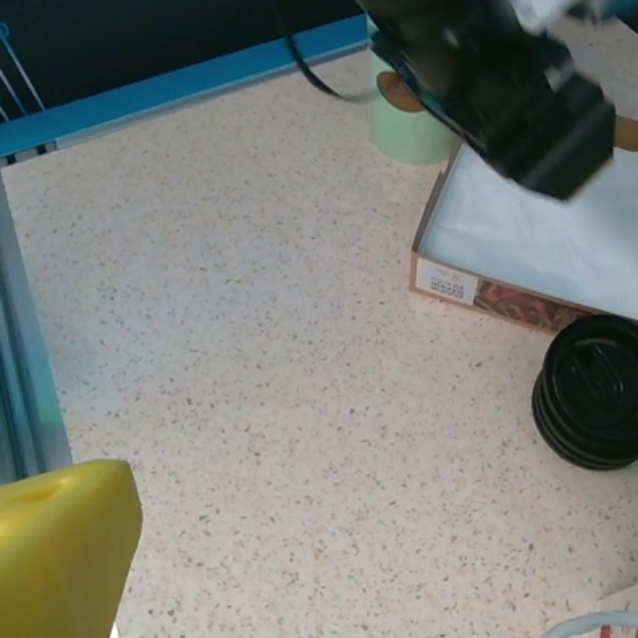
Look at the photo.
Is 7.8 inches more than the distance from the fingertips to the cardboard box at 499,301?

no

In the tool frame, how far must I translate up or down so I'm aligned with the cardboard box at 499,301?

down by 7.1 inches

